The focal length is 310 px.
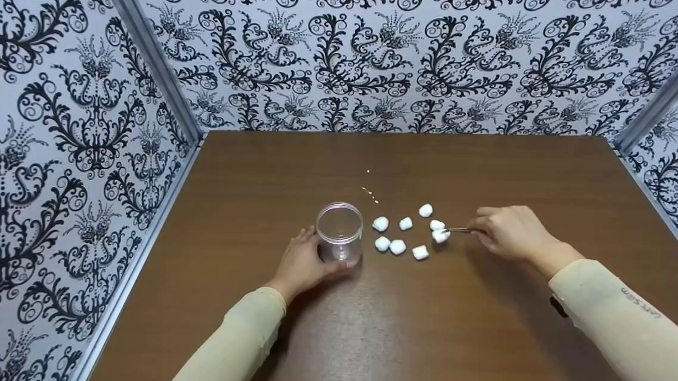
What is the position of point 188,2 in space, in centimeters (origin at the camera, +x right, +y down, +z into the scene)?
(-30.5, -38.2, 65.6)

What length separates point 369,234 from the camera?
25.86 inches

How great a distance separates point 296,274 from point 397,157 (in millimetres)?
454

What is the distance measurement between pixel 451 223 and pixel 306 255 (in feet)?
1.05

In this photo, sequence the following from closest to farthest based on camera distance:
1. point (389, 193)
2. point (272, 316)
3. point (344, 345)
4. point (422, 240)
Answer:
1. point (272, 316)
2. point (344, 345)
3. point (422, 240)
4. point (389, 193)

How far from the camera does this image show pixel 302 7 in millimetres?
628

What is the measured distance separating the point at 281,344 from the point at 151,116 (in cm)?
60.4

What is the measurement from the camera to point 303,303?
0.57 m

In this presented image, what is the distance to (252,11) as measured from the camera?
25.56 inches

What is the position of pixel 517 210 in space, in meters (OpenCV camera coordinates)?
(0.295, 0.034, 0.504)

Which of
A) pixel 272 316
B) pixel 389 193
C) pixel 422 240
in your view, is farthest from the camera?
pixel 389 193

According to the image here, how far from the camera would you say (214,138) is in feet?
2.96

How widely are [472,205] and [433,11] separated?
0.42m

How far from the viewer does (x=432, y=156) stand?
835mm

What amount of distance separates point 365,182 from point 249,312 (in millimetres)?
421

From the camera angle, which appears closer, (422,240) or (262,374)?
(262,374)

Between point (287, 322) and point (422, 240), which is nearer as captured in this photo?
point (287, 322)

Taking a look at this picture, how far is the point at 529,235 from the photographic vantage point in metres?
0.47

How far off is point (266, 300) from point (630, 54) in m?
0.89

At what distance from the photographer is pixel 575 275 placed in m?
0.41

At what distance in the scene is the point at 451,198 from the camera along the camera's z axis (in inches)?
28.69

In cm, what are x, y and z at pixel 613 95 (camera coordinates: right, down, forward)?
(66.8, -23.2, 73.9)
